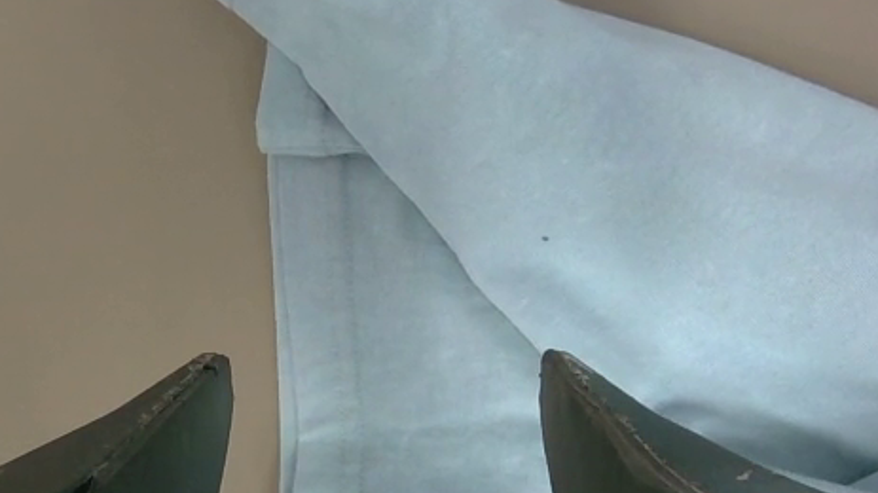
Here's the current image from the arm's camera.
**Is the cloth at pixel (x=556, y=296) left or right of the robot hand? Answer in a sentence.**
To center on the cloth at pixel (x=556, y=296), the arm must translate right.

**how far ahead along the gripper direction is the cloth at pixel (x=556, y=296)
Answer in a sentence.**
For the fingertips to be even with the cloth at pixel (x=556, y=296), the arm must advance 0.061 meters.

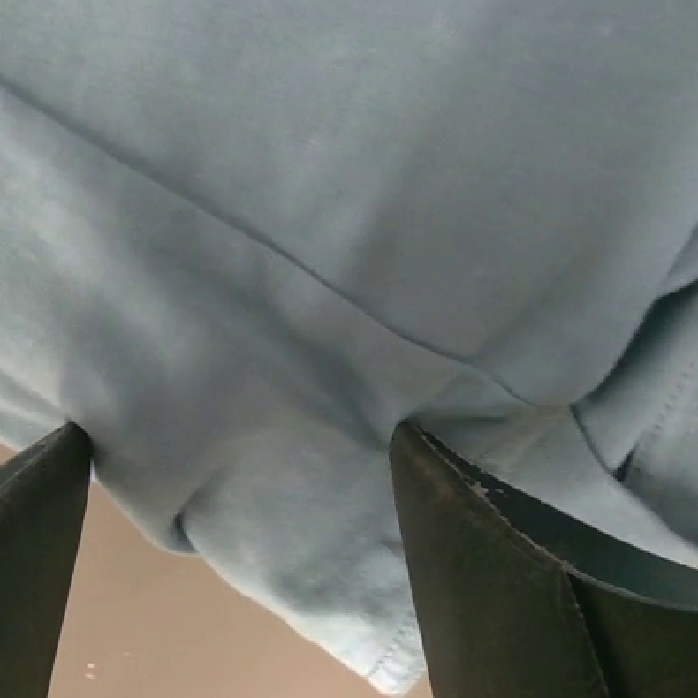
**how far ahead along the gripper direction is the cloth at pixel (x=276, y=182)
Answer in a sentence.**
For the fingertips to be even with the cloth at pixel (x=276, y=182), the arm must advance 0.020 meters.

